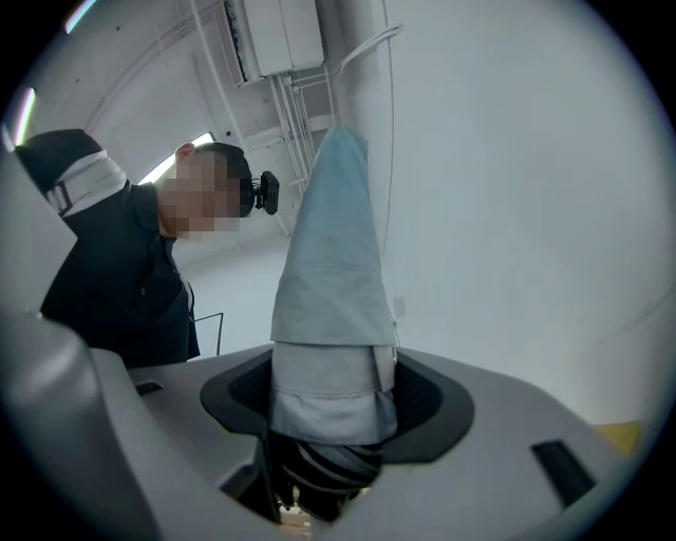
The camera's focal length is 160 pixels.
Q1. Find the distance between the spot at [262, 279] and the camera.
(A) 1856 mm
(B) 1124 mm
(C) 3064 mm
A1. A

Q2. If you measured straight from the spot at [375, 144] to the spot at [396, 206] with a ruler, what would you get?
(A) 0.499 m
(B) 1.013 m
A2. A

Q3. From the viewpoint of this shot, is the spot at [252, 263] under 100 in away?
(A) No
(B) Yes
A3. B

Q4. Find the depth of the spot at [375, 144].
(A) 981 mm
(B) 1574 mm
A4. A

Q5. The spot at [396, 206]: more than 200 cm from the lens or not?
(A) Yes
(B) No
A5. B

